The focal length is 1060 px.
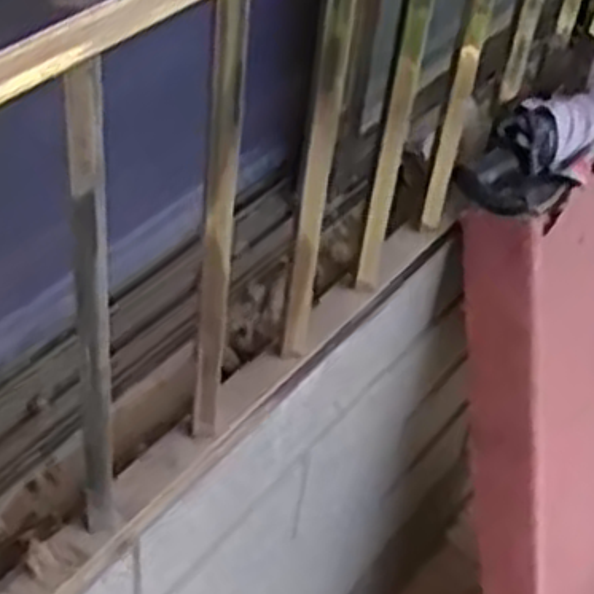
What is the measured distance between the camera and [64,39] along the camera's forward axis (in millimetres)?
475

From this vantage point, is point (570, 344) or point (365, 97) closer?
point (365, 97)

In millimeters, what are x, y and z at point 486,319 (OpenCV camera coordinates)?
(200, 24, 1132)

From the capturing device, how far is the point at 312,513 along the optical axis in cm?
114.6

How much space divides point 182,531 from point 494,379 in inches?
17.07

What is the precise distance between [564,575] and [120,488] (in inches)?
40.18

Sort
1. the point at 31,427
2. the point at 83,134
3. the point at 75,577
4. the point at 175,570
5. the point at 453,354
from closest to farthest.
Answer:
the point at 83,134 → the point at 75,577 → the point at 31,427 → the point at 175,570 → the point at 453,354

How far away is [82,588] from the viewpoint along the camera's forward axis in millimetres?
755

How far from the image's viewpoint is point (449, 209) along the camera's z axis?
3.551 ft

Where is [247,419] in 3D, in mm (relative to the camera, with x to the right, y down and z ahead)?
(-42, 103, 885)

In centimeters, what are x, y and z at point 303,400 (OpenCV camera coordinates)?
(0.6, 9.9, 101.0)

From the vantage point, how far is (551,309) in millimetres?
1322

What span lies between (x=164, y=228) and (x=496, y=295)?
36.3cm

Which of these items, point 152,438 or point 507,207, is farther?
point 507,207

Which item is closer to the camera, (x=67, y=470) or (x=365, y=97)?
(x=67, y=470)

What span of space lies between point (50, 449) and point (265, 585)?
1.206 ft

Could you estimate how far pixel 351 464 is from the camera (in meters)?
1.188

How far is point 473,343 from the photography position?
1149 millimetres

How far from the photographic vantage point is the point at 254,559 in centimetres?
105.3

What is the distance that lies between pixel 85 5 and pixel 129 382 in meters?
0.472

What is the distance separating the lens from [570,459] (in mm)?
1490

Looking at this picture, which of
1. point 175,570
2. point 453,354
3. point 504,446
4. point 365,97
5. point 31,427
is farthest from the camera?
point 453,354

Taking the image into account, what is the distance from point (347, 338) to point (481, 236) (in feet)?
0.592
